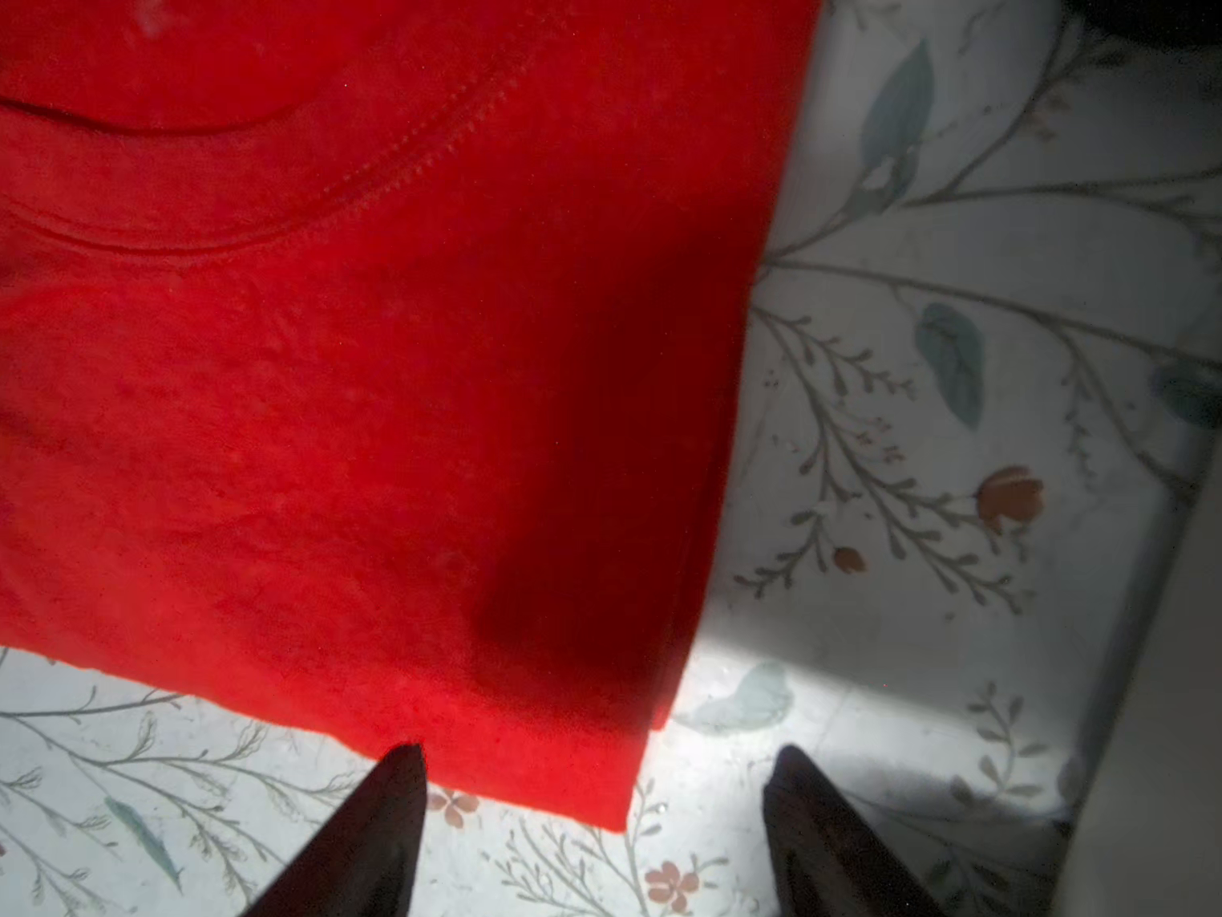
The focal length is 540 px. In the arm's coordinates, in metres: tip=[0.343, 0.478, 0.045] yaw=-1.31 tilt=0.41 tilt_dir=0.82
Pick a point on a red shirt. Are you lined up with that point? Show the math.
Red shirt: pixel (328, 265)
Spot straight below the gripper: (615, 706)
Error right in the image ~ -0.052 m
Error up in the image ~ 0.085 m
Image right, in the arm's axes = (cos(yaw), sin(yaw)) = (cos(-1.31), sin(-1.31)) = (0.258, -0.966)
Image up, in the arm's axes = (-sin(yaw), cos(yaw)) = (0.966, 0.258)
Move = error right * image right + error up * image up = -0.052 * (0.258, -0.966) + 0.085 * (0.966, 0.258) = (0.069, 0.072) m
Goal = tip + move = (0.343, 0.478) + (0.069, 0.072) = (0.412, 0.550) m
Length of the move = sqrt(0.069**2 + 0.072**2) = 0.100 m
Lined up (within 0.02 m)? 0.100 >= 0.02, so no
